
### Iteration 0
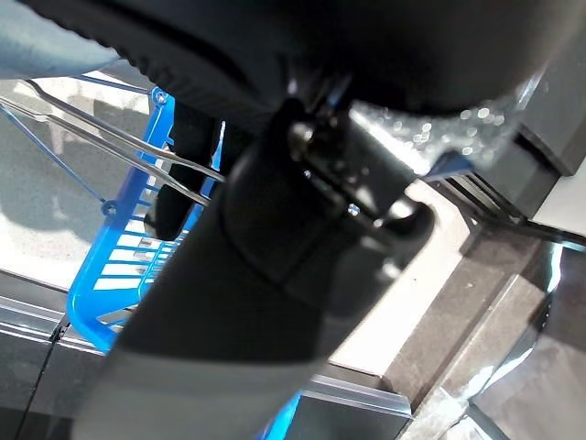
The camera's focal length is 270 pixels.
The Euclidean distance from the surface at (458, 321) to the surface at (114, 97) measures 90.8 centimeters.
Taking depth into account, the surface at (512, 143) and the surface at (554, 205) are 19.6 centimeters apart.
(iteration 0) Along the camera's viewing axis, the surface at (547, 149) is 52.0 centimeters out.

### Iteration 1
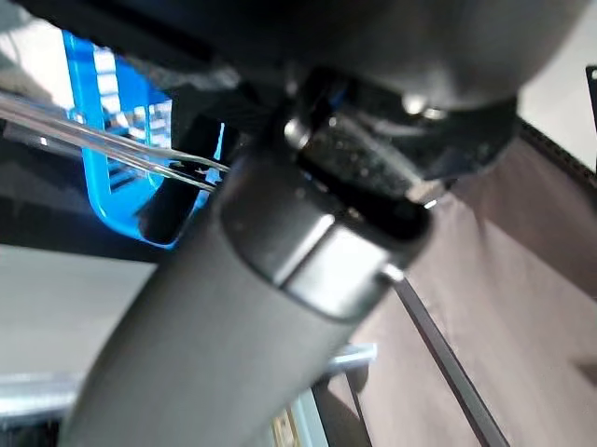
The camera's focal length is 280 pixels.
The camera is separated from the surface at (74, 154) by 49.1 centimeters.
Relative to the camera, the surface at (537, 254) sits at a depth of 71.3 centimeters.
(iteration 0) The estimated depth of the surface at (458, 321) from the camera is 73.7 centimeters.
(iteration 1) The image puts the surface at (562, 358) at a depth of 63.9 centimeters.

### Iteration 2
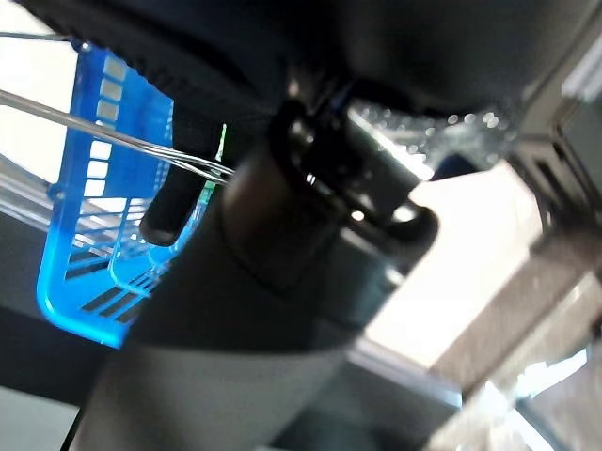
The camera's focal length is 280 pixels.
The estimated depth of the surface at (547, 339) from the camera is 68.6 centimeters.
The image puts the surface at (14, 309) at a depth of 40.5 centimeters.
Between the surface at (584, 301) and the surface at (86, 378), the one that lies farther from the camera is the surface at (584, 301).
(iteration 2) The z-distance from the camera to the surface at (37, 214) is 36.9 centimeters.
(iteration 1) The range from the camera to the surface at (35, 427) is 30.6 centimeters.
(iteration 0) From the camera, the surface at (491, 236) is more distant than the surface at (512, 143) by 22.7 centimeters.
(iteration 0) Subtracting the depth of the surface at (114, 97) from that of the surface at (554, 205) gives 13.5 centimeters.
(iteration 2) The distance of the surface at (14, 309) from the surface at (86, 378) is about 15.3 centimeters.
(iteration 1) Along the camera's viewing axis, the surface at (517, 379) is 68.7 centimeters out.
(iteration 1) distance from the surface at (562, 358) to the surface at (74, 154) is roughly 109.9 centimeters
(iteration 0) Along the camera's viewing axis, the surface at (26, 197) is 45.7 centimeters out.
